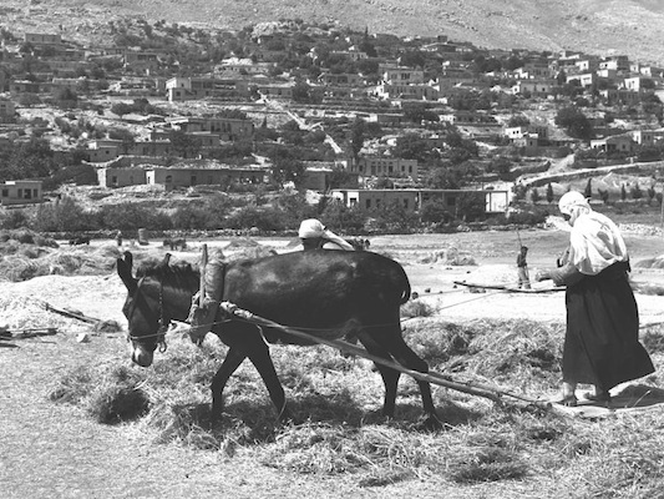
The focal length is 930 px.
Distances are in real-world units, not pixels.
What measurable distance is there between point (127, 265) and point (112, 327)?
5.57m

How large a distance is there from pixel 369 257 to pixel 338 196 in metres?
71.5

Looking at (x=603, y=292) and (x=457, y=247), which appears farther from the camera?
(x=457, y=247)

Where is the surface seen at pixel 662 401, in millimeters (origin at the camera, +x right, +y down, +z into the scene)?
(2639, 1210, 7446)

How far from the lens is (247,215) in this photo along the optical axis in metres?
68.2

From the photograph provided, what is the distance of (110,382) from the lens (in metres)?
8.23

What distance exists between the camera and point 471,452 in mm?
6316

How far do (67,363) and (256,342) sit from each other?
12.4 ft

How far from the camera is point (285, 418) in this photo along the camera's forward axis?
7.22m

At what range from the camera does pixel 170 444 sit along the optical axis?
7.00 meters

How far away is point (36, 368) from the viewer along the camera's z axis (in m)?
9.82

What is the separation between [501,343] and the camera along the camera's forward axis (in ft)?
31.6

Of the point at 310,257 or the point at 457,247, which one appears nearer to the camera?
the point at 310,257

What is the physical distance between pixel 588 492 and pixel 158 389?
3.99m

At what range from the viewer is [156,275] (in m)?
7.48

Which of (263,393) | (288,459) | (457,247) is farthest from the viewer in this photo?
(457,247)

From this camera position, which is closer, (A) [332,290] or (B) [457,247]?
(A) [332,290]

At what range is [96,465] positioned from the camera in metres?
6.54

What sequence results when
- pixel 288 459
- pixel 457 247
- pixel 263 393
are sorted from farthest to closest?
pixel 457 247, pixel 263 393, pixel 288 459

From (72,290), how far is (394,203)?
60.8 m

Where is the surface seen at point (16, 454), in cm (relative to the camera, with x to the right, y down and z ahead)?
(-228, 148, 677)

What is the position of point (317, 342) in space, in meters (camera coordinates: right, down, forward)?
(-0.12, 0.72, 7.26)

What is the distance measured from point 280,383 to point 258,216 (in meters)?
60.2
